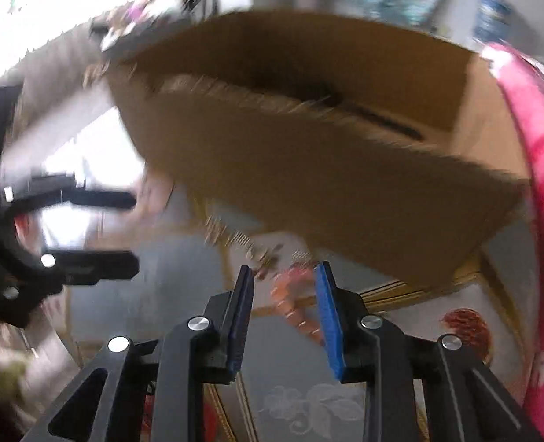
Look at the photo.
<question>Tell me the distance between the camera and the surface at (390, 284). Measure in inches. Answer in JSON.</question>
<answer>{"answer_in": 6.8}</answer>
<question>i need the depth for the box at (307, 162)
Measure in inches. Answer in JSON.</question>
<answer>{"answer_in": 5.4}</answer>
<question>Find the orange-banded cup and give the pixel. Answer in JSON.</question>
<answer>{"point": null}</answer>
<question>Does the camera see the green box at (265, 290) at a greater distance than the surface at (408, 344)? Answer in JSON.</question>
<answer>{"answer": null}</answer>
